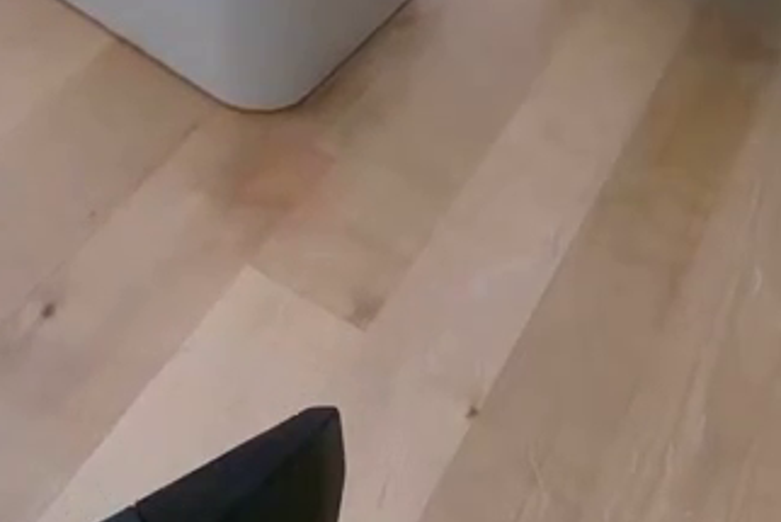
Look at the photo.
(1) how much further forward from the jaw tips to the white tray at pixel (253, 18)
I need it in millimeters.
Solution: 172
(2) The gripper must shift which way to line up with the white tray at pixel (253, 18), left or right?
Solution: left
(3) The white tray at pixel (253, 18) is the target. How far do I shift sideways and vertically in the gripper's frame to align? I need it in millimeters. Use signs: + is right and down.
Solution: [-89, -60]
